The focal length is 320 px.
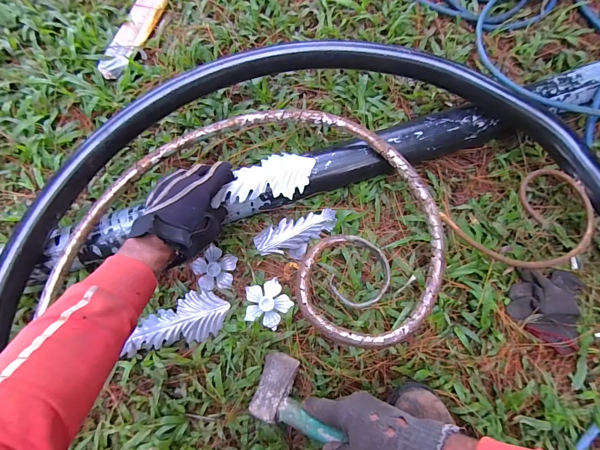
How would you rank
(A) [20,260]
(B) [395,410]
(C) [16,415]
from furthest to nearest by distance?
(A) [20,260] > (B) [395,410] > (C) [16,415]

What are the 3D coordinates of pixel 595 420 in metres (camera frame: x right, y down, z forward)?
(0.436, 0.288, 0.477)

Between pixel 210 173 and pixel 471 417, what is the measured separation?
0.529 meters

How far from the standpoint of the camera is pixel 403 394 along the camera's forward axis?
48.1 cm

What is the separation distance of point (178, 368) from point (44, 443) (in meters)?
0.295

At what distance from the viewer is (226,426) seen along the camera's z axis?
0.499m

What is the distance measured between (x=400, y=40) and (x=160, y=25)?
1.569ft

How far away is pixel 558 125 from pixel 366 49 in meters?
0.317

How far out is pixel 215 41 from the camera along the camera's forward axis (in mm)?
640

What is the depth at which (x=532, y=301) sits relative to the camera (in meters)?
0.521

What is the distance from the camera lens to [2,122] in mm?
596

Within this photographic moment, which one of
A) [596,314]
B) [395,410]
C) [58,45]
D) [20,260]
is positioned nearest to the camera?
[395,410]

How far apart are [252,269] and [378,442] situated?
12.00 inches

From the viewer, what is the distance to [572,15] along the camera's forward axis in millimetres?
645

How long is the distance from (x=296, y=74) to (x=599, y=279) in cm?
63.9

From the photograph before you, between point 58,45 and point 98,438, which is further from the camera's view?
point 58,45

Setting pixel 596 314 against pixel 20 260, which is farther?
pixel 596 314

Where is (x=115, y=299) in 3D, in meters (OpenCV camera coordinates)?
(-0.180, 0.073, 0.315)

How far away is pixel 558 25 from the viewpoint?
25.25 inches

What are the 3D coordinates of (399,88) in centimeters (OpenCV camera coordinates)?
(19.1, -26.2, 62.2)

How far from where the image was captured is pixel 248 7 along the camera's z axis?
2.135 feet

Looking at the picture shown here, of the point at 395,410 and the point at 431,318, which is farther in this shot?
the point at 431,318

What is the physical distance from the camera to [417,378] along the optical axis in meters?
0.502
